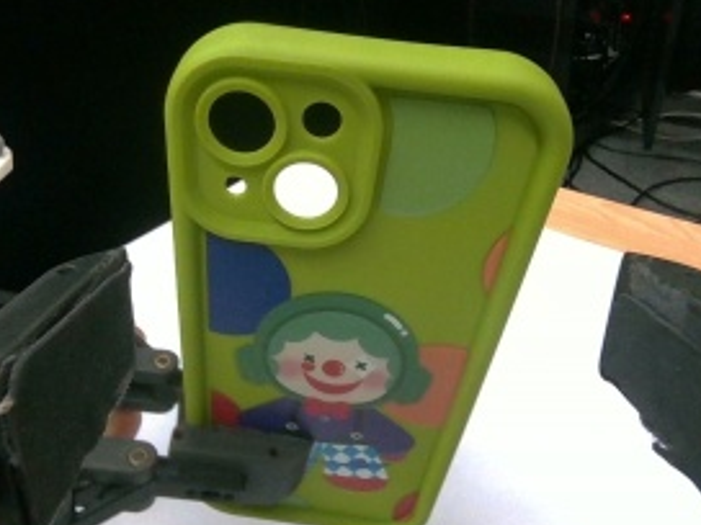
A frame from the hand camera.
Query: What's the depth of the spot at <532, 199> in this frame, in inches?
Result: It's 4.3 in away.
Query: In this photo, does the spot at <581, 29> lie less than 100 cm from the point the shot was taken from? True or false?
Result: false
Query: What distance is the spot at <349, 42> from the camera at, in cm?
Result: I'd estimate 9.9 cm.
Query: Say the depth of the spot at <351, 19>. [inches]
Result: I'd say 58.1 in.
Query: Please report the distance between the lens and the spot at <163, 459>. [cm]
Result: 15.3 cm, roughly.
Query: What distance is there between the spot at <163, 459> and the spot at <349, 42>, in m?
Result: Roughly 0.120 m in a straight line.
